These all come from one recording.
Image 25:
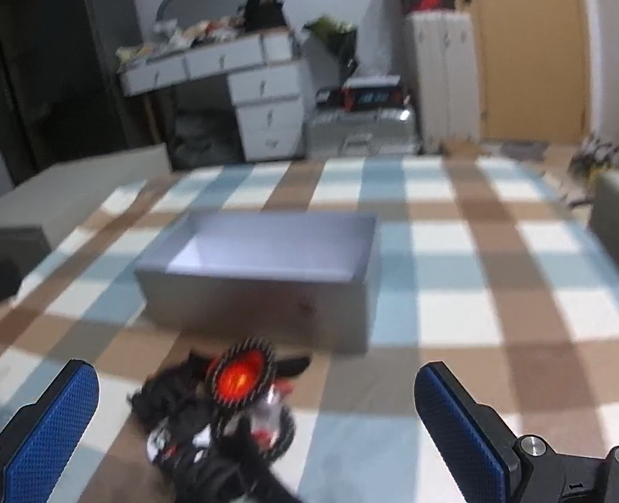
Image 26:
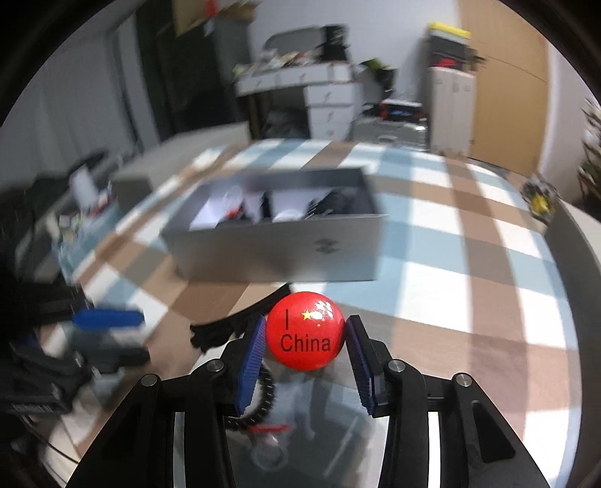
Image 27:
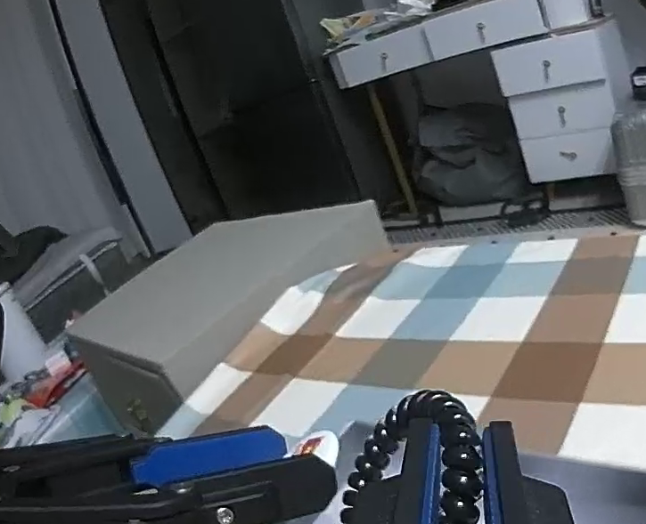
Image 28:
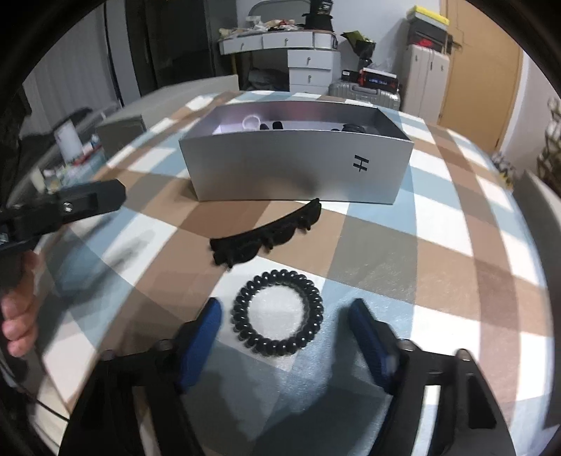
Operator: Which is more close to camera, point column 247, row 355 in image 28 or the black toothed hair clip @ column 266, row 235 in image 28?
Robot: Point column 247, row 355 in image 28.
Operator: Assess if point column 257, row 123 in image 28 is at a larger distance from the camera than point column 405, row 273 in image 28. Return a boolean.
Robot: True
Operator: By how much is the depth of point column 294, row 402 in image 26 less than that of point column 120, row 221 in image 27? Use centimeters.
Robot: 326.4 cm.
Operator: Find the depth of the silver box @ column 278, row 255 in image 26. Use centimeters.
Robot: Approx. 17.8 cm.
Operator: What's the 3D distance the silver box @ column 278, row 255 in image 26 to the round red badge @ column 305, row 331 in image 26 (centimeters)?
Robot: Approx. 7.8 cm.
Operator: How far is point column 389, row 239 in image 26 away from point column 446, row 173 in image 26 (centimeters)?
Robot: Approx. 24.3 cm.
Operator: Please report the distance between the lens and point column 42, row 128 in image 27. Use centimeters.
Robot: Approx. 323.8 cm.
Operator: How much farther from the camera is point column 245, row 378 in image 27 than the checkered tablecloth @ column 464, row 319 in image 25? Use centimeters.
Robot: 23.9 cm.
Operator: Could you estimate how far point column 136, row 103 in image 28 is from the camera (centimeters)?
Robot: Approx. 48.2 cm.
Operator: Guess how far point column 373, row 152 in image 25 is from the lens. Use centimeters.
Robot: Approx. 150.3 cm.
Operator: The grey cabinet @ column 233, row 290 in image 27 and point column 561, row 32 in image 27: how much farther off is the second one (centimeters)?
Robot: Approx. 78.6 cm.
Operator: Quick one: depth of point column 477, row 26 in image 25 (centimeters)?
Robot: Approx. 171.6 cm.
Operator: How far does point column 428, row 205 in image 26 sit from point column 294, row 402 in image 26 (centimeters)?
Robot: Approx. 27.3 cm.
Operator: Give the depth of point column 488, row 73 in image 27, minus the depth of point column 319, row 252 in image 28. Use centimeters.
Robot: 184.3 cm.
